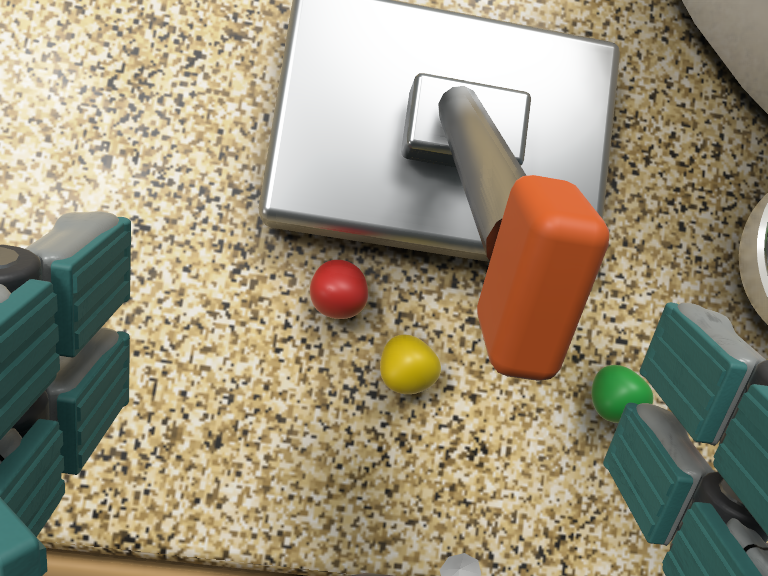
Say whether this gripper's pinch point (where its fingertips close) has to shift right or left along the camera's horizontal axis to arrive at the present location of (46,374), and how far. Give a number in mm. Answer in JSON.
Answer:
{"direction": "left", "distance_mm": 58}

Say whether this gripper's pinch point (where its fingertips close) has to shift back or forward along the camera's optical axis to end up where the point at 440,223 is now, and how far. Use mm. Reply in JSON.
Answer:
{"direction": "forward", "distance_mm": 100}

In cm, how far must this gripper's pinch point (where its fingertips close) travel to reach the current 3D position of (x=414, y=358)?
9.5

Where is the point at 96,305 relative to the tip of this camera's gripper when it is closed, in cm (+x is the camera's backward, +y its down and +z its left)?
(2.6, -1.2, 5.8)

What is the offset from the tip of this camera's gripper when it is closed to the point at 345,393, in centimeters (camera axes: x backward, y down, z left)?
(-11.2, 2.9, 1.7)

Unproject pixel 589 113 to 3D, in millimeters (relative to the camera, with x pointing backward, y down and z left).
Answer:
(-260, -72, -85)

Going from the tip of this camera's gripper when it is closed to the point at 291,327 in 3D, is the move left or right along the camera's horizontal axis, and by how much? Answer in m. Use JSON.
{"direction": "left", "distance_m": 0.040}

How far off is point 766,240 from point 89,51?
0.29m

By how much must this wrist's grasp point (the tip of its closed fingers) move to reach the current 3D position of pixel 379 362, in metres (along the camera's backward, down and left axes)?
(-0.114, 0.016, 0.003)

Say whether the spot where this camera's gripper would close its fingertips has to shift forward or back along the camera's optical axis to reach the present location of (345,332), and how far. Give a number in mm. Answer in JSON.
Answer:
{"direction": "forward", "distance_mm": 114}

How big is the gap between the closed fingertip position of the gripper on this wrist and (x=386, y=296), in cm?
11.8

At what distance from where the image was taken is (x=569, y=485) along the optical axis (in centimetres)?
26.7

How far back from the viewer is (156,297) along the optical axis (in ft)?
0.84

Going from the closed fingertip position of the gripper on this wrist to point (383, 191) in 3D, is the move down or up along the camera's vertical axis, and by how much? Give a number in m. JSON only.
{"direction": "up", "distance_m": 0.053}

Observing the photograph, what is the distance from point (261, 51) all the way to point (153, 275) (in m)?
0.11

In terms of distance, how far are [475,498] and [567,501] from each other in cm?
4.0

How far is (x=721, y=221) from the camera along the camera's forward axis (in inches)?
11.26

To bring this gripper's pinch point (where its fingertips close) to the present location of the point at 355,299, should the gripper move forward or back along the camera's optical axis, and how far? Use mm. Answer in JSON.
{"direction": "forward", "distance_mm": 94}

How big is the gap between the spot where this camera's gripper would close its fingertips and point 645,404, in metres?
0.06

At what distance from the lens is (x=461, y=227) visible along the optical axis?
0.820 ft
